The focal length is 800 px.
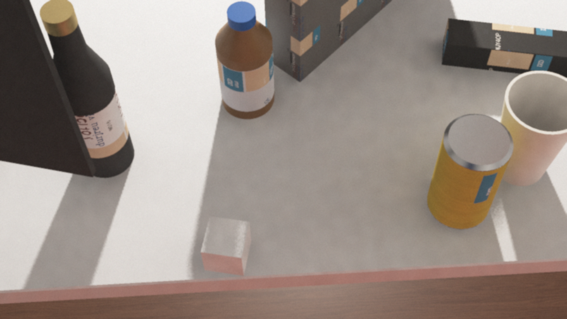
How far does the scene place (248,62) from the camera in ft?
2.761

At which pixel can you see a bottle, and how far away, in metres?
(245, 63), 0.843 metres

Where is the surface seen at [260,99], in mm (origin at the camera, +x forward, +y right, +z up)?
(901, -26, 67)

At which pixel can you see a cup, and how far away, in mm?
(538,112), 852 mm

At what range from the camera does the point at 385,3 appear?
1.014 meters

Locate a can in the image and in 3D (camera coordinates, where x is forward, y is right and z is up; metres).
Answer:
[469,170], at (0.747, 0.173, -0.010)

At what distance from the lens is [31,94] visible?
0.653 metres

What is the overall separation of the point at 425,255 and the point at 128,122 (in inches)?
14.48

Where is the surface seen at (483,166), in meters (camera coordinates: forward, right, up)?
(0.743, 0.186, -0.007)

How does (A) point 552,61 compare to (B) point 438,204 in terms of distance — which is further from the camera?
(A) point 552,61

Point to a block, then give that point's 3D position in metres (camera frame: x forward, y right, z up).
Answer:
(226, 245), at (0.791, -0.056, -0.085)

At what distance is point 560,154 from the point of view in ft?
2.931

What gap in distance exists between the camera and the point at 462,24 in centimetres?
95.1

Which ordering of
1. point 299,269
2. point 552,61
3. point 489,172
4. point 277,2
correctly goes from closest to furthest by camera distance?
1. point 489,172
2. point 299,269
3. point 277,2
4. point 552,61

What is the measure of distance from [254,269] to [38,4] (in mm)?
470

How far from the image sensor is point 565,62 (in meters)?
0.928

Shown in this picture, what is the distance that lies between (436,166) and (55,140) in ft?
1.203

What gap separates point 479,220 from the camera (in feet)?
2.736

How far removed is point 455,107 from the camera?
3.054ft

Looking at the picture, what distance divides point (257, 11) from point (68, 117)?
40.7cm
